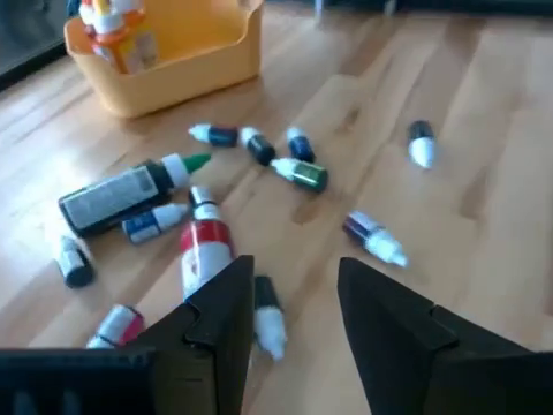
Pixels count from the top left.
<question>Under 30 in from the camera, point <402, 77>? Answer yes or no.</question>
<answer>Yes</answer>
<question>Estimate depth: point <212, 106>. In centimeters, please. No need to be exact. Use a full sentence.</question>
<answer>Point <212, 106> is at a depth of 41 cm.</answer>
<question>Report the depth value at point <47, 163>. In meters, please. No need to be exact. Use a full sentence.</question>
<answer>The camera sees point <47, 163> at a depth of 0.37 m.</answer>
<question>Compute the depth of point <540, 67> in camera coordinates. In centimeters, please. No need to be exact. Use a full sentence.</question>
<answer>In this image, the depth of point <540, 67> is roughly 41 cm.</answer>
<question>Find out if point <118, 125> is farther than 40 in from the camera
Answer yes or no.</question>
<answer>No</answer>
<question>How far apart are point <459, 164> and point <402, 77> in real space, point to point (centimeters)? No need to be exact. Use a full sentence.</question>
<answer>A string stretched from point <459, 164> to point <402, 77> would measure 15 cm.</answer>
